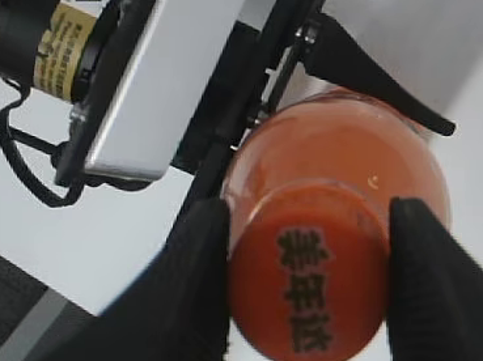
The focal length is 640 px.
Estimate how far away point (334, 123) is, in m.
0.17
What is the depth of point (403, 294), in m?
0.10
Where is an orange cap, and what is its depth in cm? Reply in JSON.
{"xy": [308, 266], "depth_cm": 11.4}
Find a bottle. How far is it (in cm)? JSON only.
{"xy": [313, 178], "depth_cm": 13.0}
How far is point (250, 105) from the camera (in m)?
0.25
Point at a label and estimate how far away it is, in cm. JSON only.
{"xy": [81, 7], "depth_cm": 24.6}
